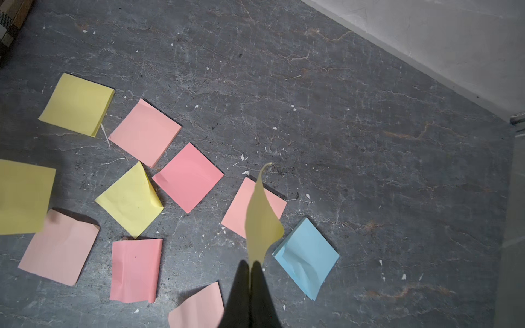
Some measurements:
camera-to-pink page @ (x=135, y=261) distance (cm): 25.6
the yellow square @ (x=77, y=106) depth (cm): 27.2
the pink page @ (x=135, y=261) grasp width (cm): 6.2
